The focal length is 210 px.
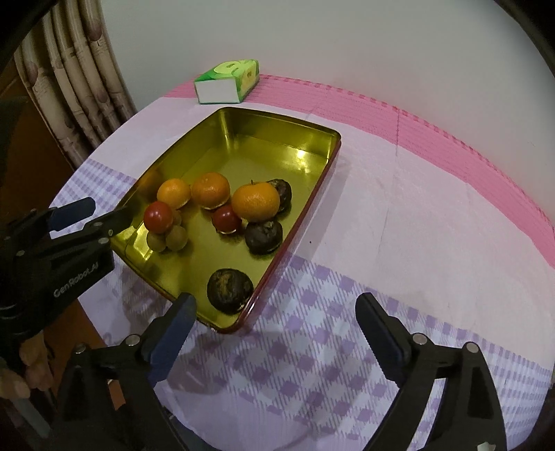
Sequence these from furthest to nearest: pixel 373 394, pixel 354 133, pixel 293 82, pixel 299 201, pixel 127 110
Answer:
pixel 127 110
pixel 293 82
pixel 354 133
pixel 299 201
pixel 373 394

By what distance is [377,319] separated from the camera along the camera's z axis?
0.084 metres

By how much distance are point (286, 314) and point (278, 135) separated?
223 millimetres

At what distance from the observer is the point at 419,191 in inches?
9.41

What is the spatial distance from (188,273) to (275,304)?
8.9 centimetres

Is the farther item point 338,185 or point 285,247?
point 338,185

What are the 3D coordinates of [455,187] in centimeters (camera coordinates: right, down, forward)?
(28.3, -7.6, 24.4)

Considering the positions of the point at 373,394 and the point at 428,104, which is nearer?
the point at 373,394

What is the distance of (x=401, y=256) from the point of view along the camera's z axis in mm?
197

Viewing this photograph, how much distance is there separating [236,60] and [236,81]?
212mm

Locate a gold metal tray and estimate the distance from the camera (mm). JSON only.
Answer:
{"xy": [276, 118], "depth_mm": 246}

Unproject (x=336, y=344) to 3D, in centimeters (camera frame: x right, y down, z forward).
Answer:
(5.1, 9.2, 16.0)

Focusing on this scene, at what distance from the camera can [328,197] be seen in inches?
9.24

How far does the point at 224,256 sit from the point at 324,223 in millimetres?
106

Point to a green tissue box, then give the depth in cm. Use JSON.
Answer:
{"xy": [227, 81], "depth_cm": 31.3}

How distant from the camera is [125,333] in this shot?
0.162 metres

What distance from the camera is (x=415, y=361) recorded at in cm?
5.6

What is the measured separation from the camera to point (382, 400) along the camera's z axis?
129mm

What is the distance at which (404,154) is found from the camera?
0.274m
